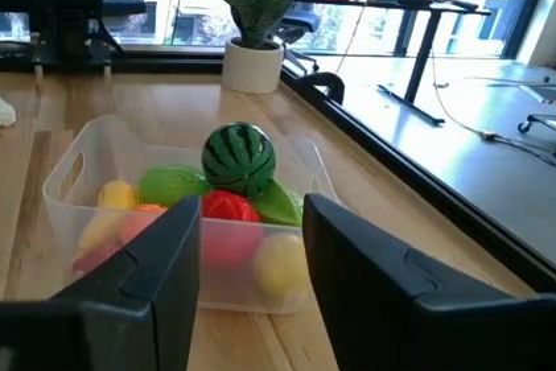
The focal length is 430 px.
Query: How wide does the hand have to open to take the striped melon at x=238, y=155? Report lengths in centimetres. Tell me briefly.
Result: Just about 5.9 cm.
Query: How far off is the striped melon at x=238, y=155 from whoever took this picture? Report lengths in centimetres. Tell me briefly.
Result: Roughly 34.1 cm from the viewpoint.
